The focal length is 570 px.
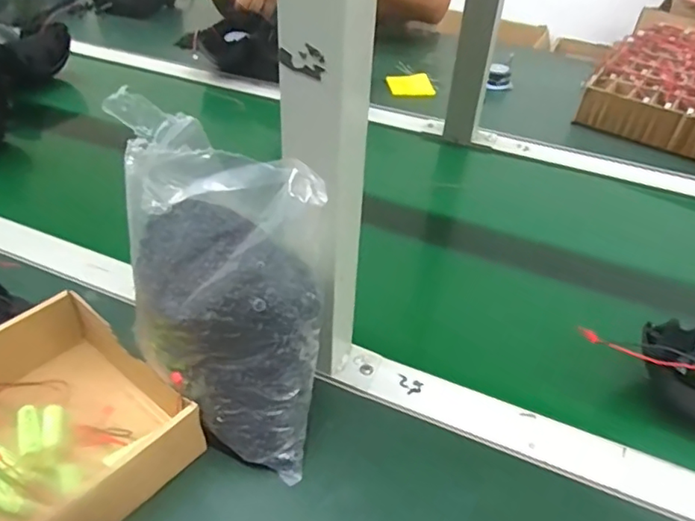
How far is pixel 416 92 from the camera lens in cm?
89.9

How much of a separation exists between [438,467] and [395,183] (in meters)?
0.488

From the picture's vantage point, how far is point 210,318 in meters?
0.335

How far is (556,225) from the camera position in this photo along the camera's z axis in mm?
835

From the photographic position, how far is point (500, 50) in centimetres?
106.3

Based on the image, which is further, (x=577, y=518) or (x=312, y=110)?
(x=577, y=518)

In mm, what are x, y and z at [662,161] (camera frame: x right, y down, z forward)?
(425, -133, 783)

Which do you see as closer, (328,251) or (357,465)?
(328,251)

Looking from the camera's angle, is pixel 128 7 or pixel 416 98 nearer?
pixel 416 98

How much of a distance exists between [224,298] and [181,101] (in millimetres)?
860

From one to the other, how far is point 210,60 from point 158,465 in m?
0.734

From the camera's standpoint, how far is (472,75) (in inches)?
28.34

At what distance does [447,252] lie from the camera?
0.891 metres

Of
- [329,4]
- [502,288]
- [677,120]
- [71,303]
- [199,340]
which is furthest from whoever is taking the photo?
[502,288]

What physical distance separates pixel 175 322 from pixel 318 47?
0.590 ft

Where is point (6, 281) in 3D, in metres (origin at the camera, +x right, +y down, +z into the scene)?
(-0.280, 0.018, 0.462)

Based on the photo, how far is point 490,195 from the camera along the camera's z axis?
830 mm

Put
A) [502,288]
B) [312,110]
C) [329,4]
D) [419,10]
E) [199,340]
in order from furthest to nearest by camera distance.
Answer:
1. [419,10]
2. [502,288]
3. [199,340]
4. [312,110]
5. [329,4]

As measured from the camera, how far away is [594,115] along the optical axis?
812 mm

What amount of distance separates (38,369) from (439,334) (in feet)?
2.051

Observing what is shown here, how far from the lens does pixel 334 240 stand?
369 millimetres

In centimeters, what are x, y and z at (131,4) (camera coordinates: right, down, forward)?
(-43.8, -51.9, 114.8)

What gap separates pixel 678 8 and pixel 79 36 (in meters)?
1.726
